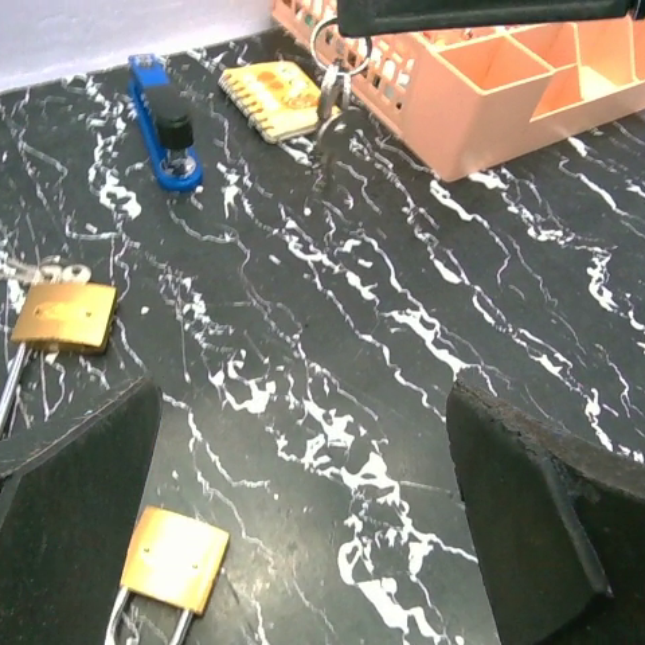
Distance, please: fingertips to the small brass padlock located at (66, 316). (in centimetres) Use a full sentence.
From the end effector fingertips to the small brass padlock located at (66, 316) it is 23.9 cm.

